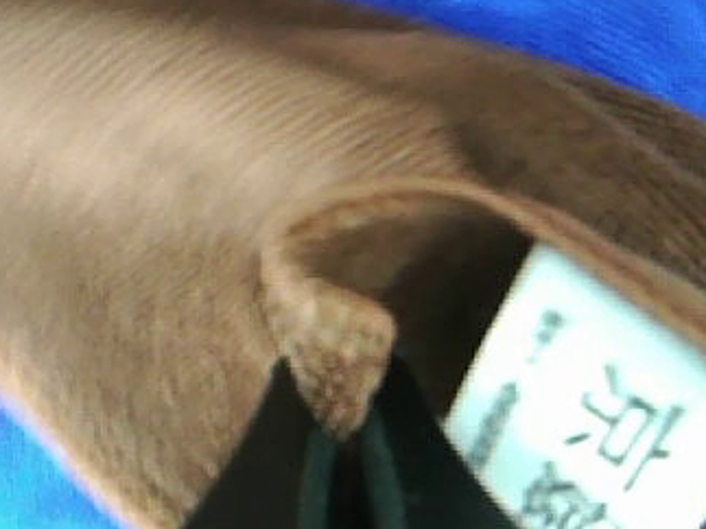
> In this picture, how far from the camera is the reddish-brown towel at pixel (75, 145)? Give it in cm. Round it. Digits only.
13
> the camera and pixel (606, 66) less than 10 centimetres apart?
Nope.
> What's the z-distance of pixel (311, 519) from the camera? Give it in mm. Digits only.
86
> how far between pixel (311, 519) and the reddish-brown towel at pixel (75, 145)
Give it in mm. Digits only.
65
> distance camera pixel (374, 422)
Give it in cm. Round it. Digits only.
10
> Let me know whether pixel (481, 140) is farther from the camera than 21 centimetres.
Nope.
